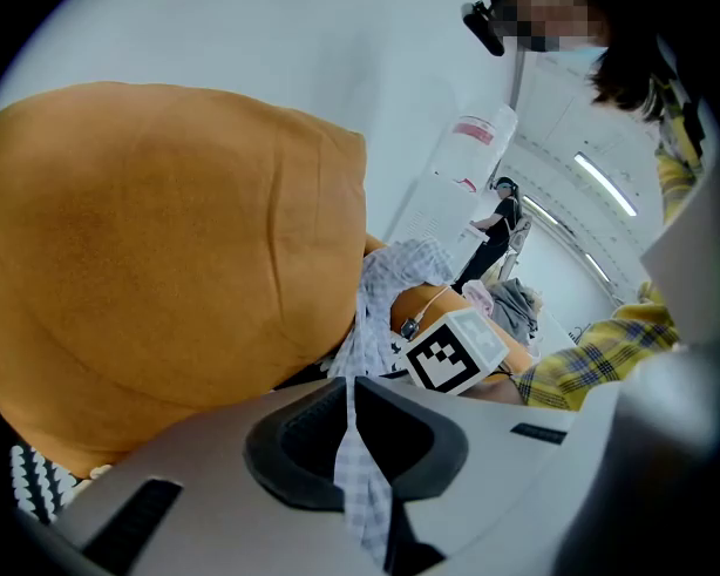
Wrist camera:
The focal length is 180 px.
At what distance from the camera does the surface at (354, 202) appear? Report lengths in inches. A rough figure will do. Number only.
9
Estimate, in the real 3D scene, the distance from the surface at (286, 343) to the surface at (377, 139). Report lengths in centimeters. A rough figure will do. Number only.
54
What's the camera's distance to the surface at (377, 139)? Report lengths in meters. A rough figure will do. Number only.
0.40
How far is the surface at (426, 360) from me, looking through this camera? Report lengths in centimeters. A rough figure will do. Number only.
16
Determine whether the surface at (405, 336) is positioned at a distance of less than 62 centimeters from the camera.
yes
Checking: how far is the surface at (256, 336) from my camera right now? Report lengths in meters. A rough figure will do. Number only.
0.14
